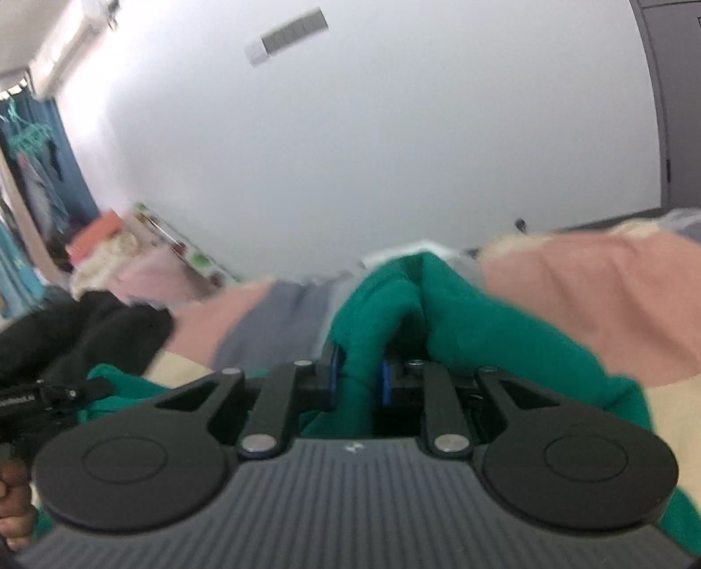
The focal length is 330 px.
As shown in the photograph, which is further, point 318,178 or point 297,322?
point 318,178

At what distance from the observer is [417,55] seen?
87.0cm

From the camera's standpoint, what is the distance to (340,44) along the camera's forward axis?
35.38 inches

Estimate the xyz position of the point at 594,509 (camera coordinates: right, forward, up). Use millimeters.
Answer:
(39, 34, -38)

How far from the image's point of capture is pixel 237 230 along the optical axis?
1.466m

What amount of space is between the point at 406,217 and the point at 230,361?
1.038 metres

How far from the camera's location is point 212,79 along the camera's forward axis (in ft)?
3.436

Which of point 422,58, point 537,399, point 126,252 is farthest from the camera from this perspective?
point 126,252

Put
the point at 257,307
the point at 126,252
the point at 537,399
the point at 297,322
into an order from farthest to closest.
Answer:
the point at 126,252 → the point at 257,307 → the point at 297,322 → the point at 537,399

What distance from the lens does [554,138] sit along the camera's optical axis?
90.3 centimetres

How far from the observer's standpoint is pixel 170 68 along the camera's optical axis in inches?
40.66

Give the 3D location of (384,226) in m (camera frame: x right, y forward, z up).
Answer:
(0.134, 1.281, 0.226)

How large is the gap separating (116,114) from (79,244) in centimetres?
71.4

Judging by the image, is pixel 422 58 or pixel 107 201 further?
pixel 107 201

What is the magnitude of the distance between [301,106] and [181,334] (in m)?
0.967

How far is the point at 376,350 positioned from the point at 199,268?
167.8 centimetres

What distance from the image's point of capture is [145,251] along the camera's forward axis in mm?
1476

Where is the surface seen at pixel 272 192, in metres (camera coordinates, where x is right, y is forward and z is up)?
(-0.322, 1.301, 0.377)

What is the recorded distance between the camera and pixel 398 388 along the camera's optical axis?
9.0 cm

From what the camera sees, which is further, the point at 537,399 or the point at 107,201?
the point at 107,201

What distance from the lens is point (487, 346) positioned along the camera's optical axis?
102 mm

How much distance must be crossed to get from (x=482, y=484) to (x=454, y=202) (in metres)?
1.206

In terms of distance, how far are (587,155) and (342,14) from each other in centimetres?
97.7
